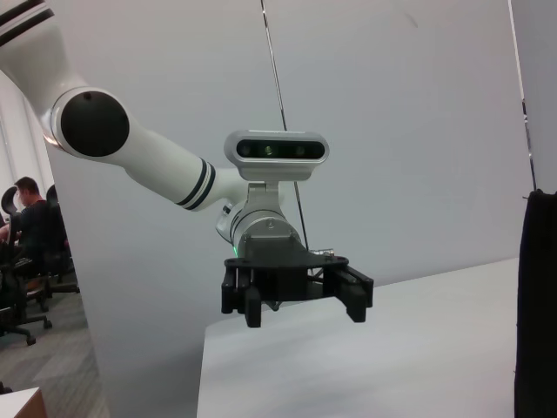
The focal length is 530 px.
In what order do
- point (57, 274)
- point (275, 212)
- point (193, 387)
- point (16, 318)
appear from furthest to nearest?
point (57, 274) → point (16, 318) → point (193, 387) → point (275, 212)

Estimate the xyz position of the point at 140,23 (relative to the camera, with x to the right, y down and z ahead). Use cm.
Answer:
(-23.0, -29.9, 85.1)

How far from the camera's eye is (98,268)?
0.888 metres

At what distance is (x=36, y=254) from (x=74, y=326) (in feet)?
2.216

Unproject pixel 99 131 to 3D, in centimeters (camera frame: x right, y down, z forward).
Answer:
(-15.5, -6.6, 44.5)

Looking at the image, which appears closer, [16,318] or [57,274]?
[16,318]

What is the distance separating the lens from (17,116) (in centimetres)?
459.0

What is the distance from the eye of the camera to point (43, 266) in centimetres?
401.3

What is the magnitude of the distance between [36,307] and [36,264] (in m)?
0.640

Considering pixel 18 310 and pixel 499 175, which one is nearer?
pixel 499 175

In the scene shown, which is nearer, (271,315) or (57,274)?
(271,315)

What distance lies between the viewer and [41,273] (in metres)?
4.104

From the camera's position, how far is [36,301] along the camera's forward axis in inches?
179.74

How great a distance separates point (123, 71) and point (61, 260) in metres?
3.525

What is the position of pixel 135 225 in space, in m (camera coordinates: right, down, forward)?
(-0.250, 0.025, 0.885)

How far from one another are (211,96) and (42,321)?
3.684 meters

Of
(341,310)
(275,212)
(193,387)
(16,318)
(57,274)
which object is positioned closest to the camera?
(275,212)

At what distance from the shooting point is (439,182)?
0.926 metres

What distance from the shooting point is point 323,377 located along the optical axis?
22.89 inches

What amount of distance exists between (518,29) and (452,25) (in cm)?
11.4

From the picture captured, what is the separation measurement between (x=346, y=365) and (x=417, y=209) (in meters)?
0.404

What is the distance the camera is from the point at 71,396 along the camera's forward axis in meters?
2.438

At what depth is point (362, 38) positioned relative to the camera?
886 millimetres
